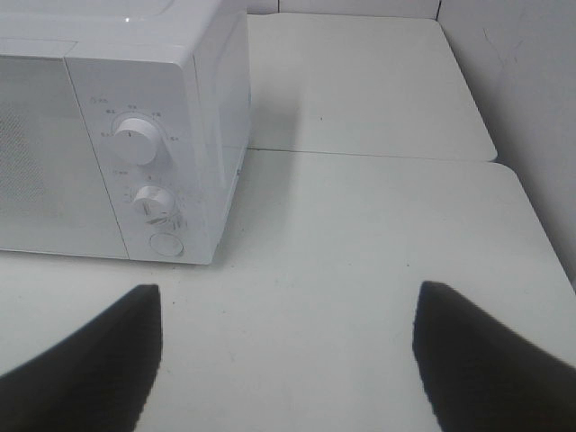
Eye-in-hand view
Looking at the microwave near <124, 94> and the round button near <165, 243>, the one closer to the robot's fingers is the microwave.
